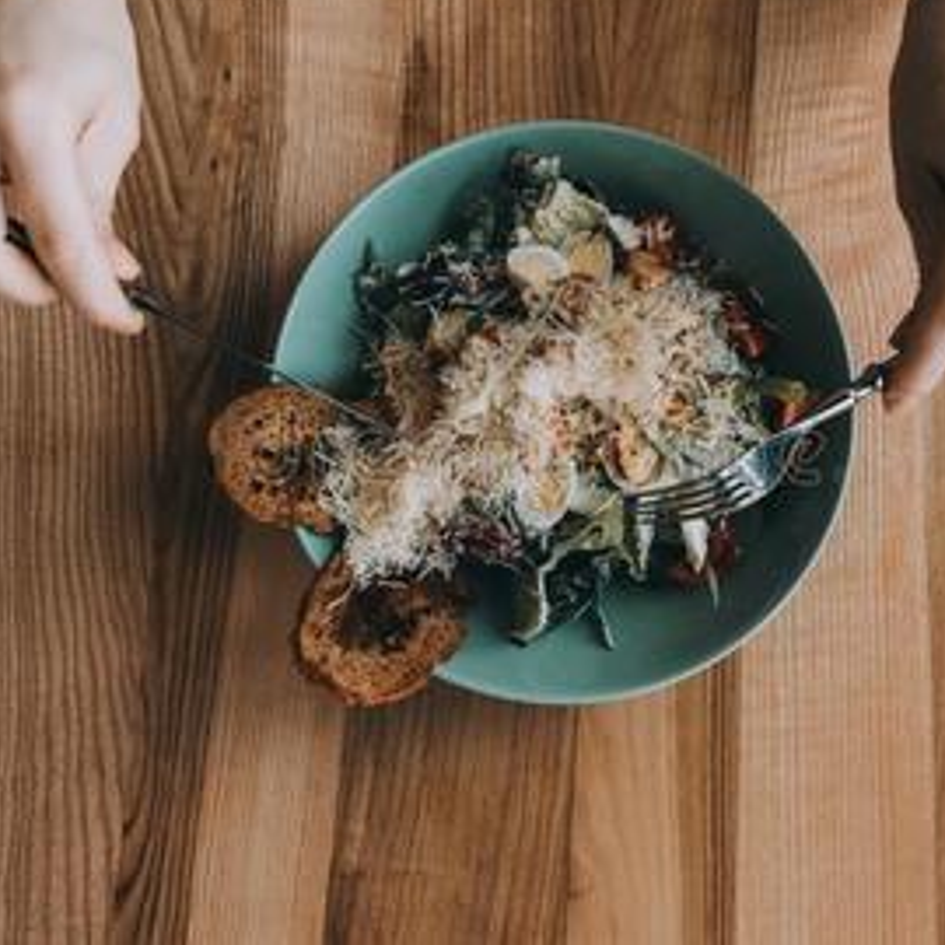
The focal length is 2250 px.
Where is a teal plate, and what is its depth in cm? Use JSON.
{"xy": [726, 236], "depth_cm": 87.3}
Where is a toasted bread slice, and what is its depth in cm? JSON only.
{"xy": [376, 635], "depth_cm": 85.8}
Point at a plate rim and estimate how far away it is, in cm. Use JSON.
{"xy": [845, 421], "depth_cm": 83.8}
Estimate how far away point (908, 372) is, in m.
0.771
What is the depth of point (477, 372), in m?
0.847
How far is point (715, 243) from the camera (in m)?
0.877
